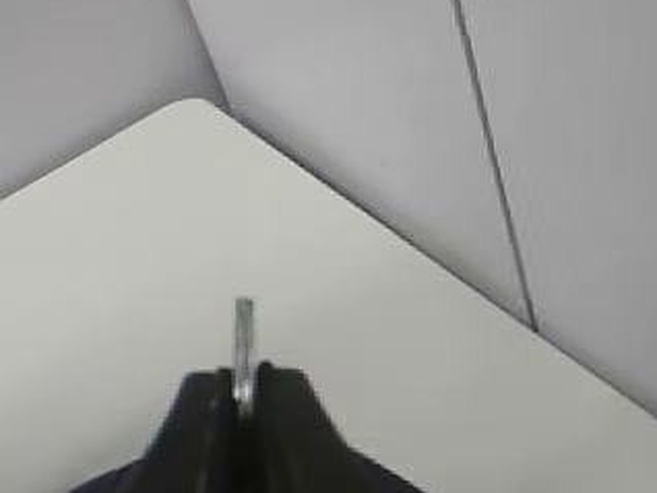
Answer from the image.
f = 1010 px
**In terms of distance to the camera, which is greater: the spot at pixel 424,69 or the spot at pixel 145,285?**
The spot at pixel 145,285.

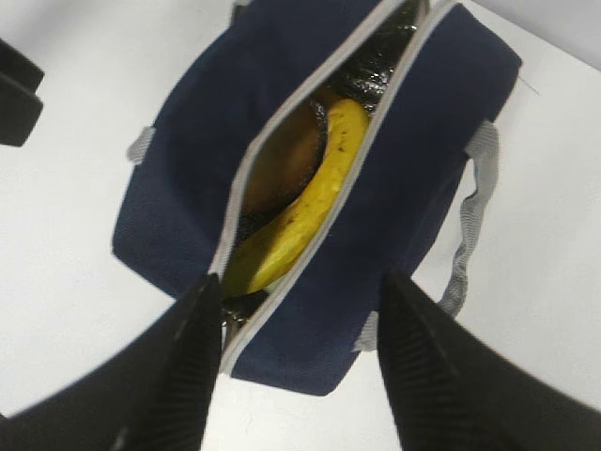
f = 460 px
**In terms of distance to the camera, which is greater: the spot at pixel 517,399 or the spot at pixel 532,103?**
The spot at pixel 532,103.

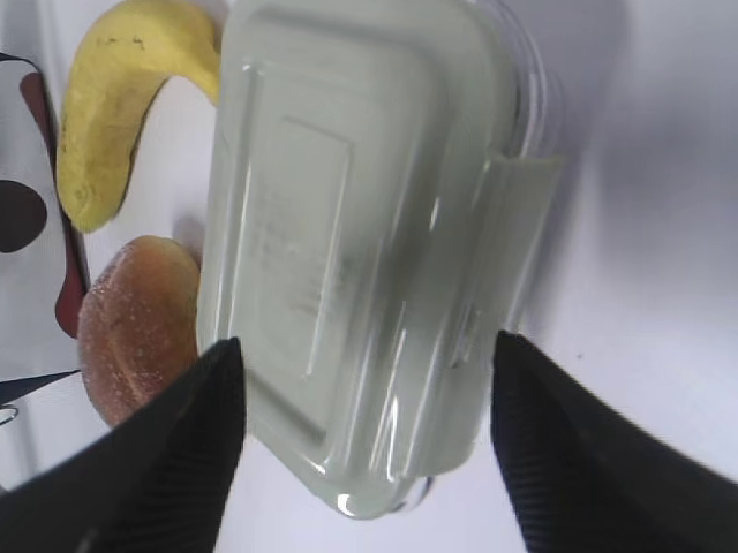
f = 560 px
**In terms of distance to the camera, which is greater: the spot at pixel 682,342 or the spot at pixel 180,358?**
The spot at pixel 180,358.

